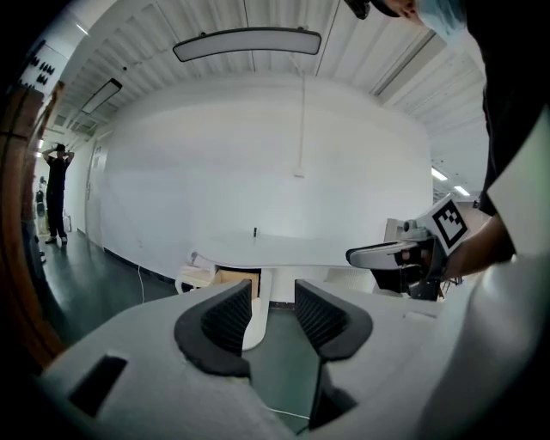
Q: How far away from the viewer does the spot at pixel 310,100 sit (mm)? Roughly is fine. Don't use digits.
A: One thousand twenty-four millimetres.
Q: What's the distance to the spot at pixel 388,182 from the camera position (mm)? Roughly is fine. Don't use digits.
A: One thousand ninety-eight millimetres.
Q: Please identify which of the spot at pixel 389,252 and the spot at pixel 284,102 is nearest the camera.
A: The spot at pixel 389,252.
